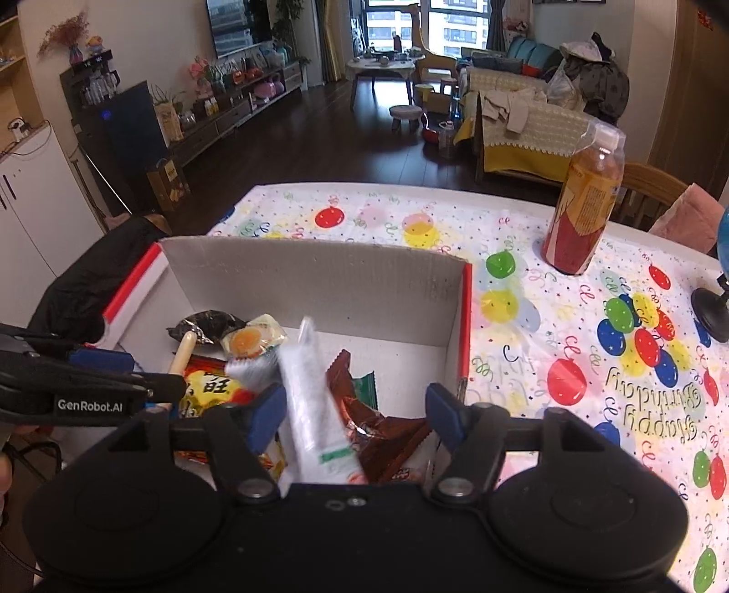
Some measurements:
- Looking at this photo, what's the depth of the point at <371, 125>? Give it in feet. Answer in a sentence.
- From the lens, the point at <371, 125> is about 8.5 feet away.
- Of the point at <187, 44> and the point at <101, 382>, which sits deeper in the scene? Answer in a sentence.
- In this photo, of the point at <187, 44> and the point at <101, 382>, the more distant one is the point at <187, 44>.
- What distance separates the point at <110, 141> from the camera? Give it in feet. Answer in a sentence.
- The distance from the camera to the point at <110, 141> comes out to 4.6 feet.
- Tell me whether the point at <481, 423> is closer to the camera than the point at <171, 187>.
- yes
